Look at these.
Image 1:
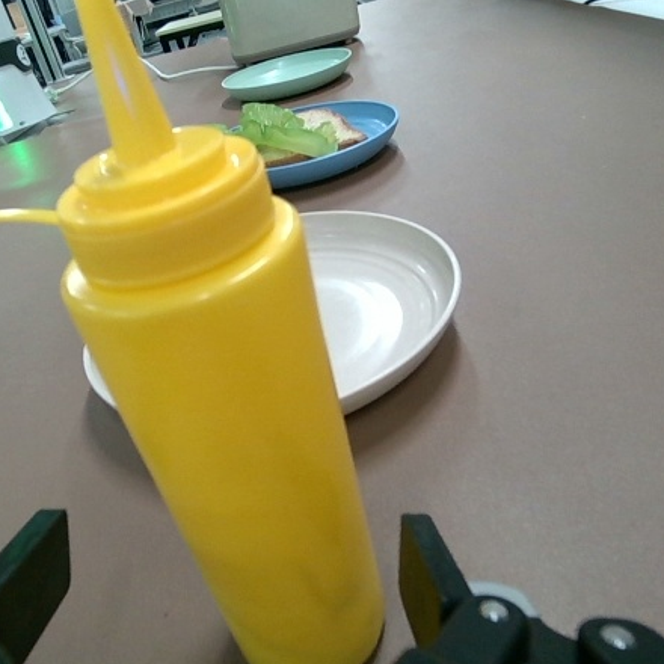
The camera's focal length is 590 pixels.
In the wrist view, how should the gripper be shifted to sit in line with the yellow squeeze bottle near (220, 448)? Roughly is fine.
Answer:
left by 0 mm / up by 40 mm
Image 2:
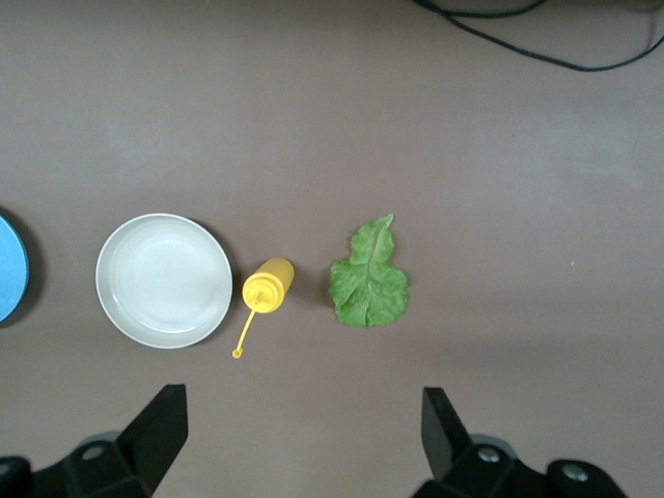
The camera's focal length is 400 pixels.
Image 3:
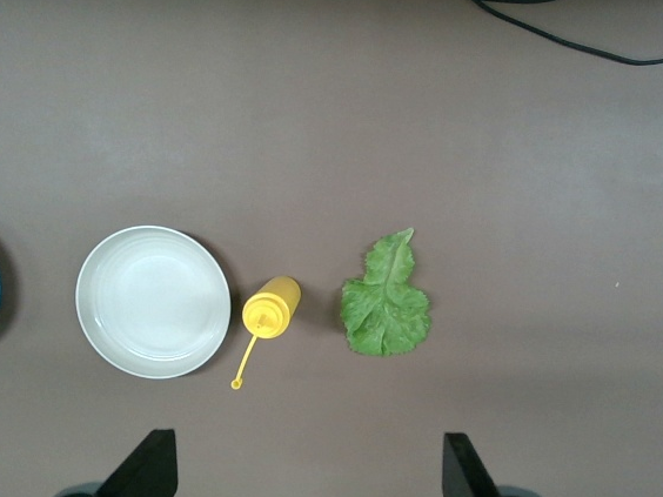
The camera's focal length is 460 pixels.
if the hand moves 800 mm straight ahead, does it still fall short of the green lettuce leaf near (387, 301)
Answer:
nope
